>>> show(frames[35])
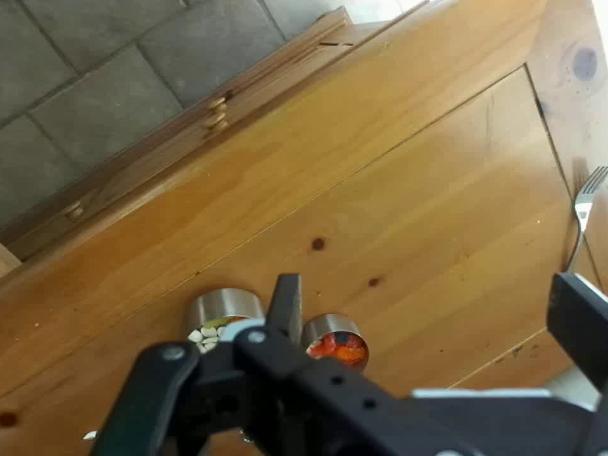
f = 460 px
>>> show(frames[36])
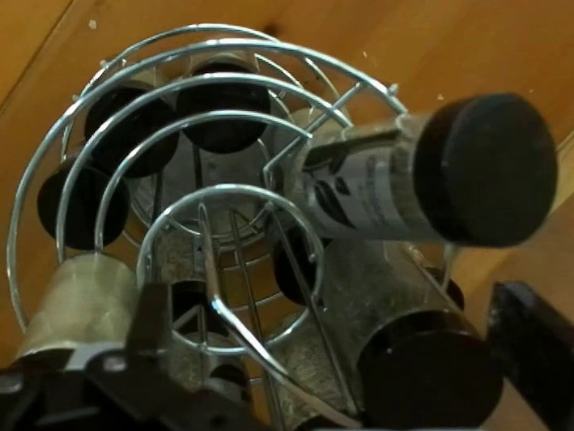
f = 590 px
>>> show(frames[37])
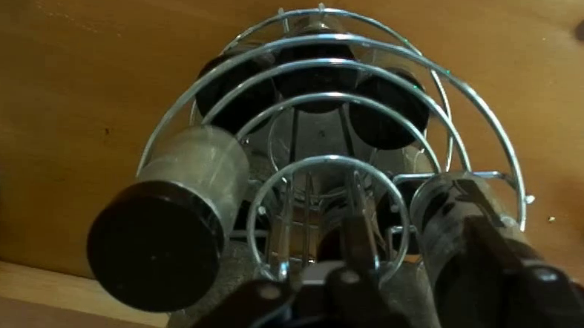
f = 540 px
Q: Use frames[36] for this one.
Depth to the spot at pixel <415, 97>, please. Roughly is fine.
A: 384 millimetres
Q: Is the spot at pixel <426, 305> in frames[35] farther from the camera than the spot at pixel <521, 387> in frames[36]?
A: yes
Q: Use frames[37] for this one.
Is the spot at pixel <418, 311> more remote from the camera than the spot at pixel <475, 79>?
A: no
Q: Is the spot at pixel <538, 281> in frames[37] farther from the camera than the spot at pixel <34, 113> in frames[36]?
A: no
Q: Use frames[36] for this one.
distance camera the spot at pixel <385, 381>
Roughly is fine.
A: 175 millimetres
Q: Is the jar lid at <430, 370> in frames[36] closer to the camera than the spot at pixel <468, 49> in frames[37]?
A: yes
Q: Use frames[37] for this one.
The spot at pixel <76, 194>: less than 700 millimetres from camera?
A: yes
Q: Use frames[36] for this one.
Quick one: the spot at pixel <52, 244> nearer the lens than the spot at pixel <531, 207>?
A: no
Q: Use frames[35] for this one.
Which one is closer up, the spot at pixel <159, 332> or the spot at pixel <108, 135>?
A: the spot at pixel <159, 332>
